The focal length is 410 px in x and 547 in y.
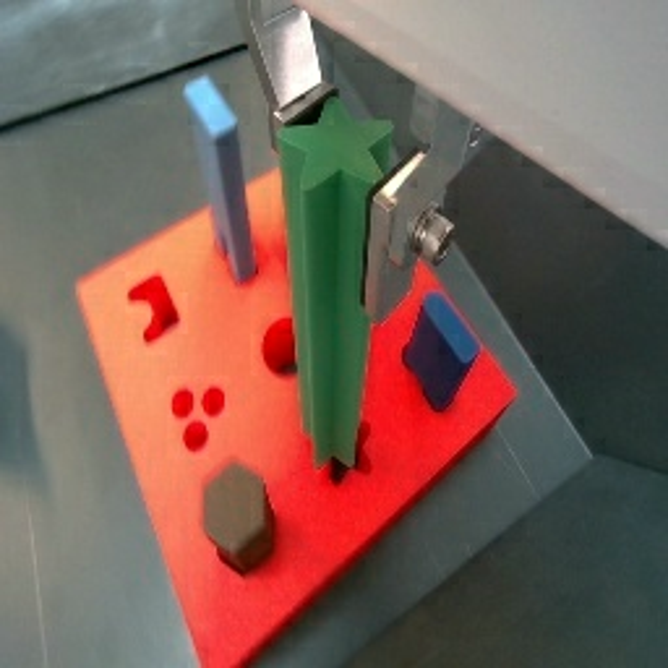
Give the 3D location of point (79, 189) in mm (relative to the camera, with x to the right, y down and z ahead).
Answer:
(-251, -110, 410)

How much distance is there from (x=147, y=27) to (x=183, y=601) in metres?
0.47

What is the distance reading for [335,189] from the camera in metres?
0.12

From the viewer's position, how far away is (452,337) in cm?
23.2

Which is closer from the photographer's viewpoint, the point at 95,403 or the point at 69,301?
the point at 95,403

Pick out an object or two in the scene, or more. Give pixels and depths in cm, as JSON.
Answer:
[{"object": "grey hexagonal peg", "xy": [241, 515], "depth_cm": 19.1}, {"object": "board", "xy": [314, 588], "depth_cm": 22.6}]

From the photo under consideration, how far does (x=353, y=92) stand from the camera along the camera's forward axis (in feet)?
1.56

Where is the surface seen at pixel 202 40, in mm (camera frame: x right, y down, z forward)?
(-150, -266, 488)

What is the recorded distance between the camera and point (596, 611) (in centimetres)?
21.5

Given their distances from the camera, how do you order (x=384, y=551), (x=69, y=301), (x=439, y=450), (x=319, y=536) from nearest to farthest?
(x=319, y=536) → (x=439, y=450) → (x=384, y=551) → (x=69, y=301)

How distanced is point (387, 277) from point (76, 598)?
272mm

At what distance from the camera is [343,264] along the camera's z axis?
0.460 feet

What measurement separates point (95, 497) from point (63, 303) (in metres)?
0.14

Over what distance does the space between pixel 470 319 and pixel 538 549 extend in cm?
15.1

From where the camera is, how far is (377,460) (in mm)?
255

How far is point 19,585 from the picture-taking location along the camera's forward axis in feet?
0.88

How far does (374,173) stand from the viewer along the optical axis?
4.59 inches
